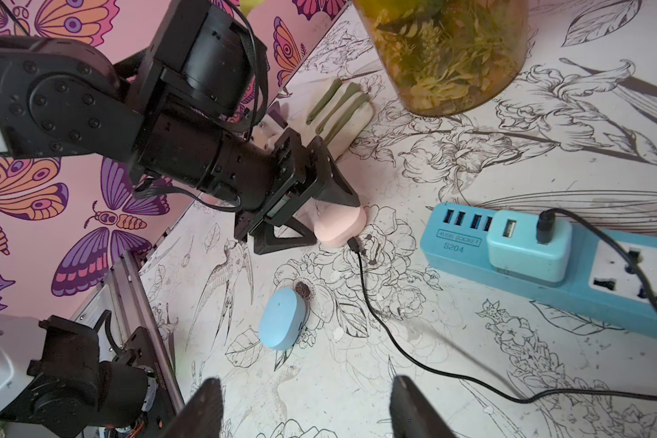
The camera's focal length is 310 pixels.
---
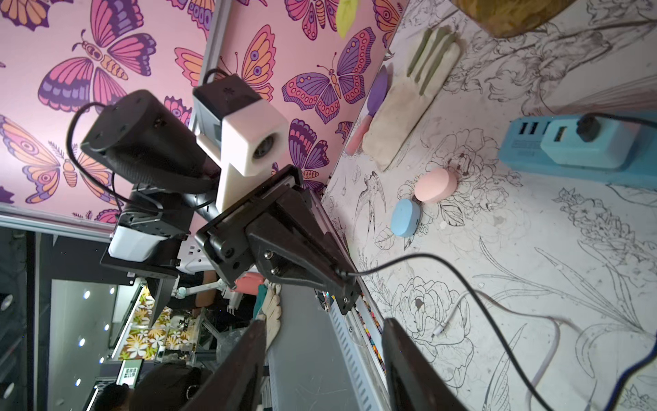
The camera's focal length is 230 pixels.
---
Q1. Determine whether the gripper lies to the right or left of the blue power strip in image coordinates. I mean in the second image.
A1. left

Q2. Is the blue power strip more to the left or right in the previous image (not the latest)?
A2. right

